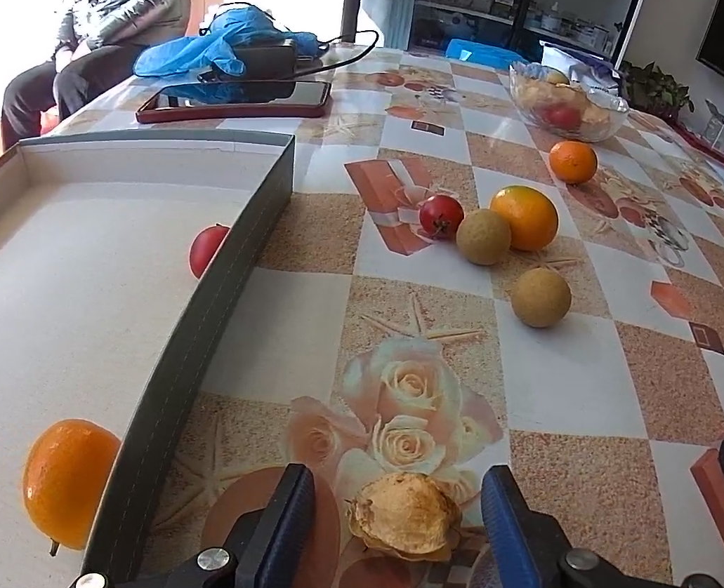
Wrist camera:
Question: Find the distance between the spot at [62, 309] and the camera. Tell me briefly.
Answer: Approximately 16 centimetres.

Question: For this image, is the camera closer to the spot at [93, 358] or not, when compared with the spot at [472, 4]?
Answer: Yes.

Question: The spot at [101, 255] or the spot at [349, 483]: which one is nearer the camera? Answer in a sentence.
Answer: That's the spot at [349, 483].

Question: distance camera the spot at [700, 337]
Tell me briefly.
Answer: Looks like 19 centimetres.

Question: Can you tell how far the spot at [673, 96] is from the camera? Tell me briefly.
Answer: Looks like 154 centimetres.

